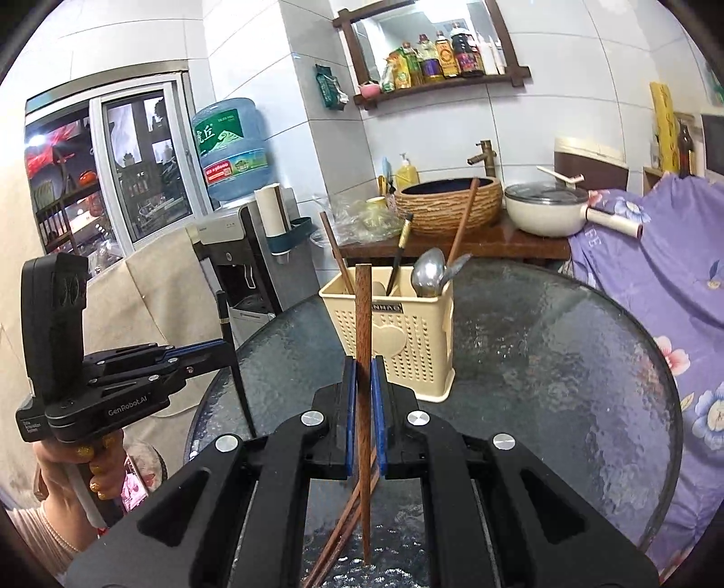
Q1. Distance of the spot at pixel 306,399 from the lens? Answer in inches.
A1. About 15.0 inches.

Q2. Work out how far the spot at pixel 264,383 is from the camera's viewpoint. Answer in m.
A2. About 0.430 metres.

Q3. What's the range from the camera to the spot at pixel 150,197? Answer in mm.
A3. About 868 millimetres.

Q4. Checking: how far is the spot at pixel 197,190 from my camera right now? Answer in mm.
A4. About 1007 millimetres.

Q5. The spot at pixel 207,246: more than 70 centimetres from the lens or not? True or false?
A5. True.

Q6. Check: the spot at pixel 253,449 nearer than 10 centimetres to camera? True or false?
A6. True.

